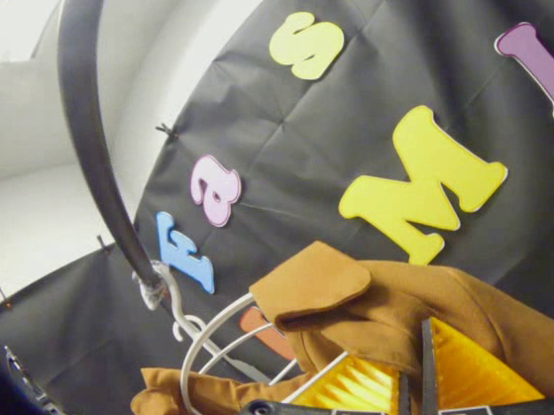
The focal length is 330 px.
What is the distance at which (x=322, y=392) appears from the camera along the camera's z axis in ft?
0.306

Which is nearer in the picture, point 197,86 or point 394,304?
point 394,304

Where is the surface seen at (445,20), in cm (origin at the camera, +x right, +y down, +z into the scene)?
(38.1, -56.7, 61.2)

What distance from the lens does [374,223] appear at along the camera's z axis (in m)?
0.743

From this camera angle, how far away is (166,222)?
1164mm

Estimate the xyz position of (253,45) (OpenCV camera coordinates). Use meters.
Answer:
(-0.136, -0.608, 0.970)

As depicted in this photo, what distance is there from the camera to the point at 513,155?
55.2 centimetres

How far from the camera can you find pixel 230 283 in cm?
101.0

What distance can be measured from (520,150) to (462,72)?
263 mm

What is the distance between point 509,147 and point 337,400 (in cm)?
71.9

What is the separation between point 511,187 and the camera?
1.843 ft

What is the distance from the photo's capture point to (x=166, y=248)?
1.183 metres

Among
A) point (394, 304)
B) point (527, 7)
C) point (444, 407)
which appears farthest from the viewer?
point (527, 7)

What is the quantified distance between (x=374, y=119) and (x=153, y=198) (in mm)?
918

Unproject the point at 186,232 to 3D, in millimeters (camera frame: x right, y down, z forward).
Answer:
(-332, 98, 1111)

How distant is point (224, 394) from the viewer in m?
0.223

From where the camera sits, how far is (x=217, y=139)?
1025mm

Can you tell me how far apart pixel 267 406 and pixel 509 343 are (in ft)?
0.403

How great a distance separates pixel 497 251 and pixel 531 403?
697mm

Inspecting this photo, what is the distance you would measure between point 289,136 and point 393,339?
0.811 metres

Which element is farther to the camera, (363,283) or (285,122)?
(285,122)

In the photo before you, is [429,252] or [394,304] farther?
[429,252]

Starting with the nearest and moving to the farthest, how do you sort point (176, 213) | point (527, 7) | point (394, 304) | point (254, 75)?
point (394, 304), point (527, 7), point (254, 75), point (176, 213)
